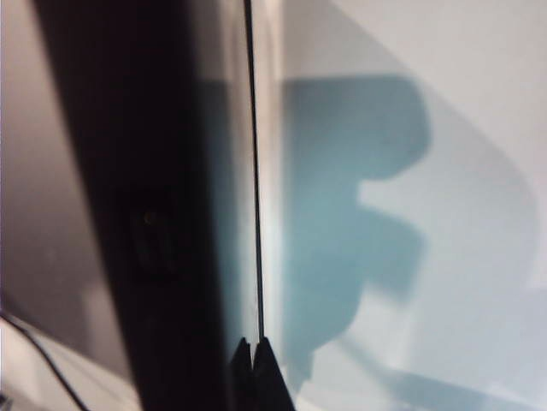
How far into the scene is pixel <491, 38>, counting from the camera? It's 8.5 centimeters away.
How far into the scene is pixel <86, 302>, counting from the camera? It's 19.6 centimeters away.
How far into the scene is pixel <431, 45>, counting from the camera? It's 9.1 centimeters away.
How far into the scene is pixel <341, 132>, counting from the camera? It's 11.1 centimeters away.
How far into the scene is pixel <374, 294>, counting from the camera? It's 13.0 centimeters away.
